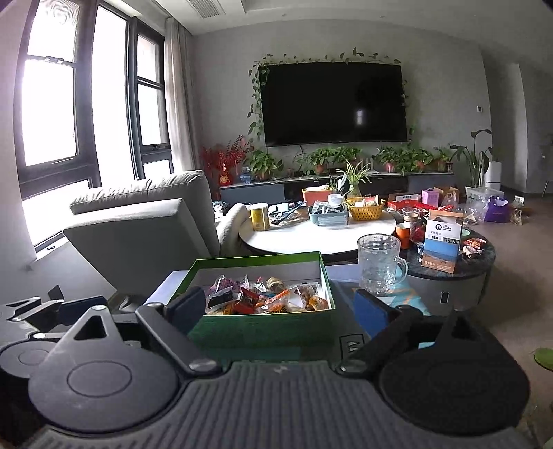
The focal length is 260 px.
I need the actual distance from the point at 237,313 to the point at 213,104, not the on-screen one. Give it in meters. About 2.62 m.
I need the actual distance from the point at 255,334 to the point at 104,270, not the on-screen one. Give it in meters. About 0.88 m.
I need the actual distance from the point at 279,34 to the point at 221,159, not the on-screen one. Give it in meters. About 1.55 m.
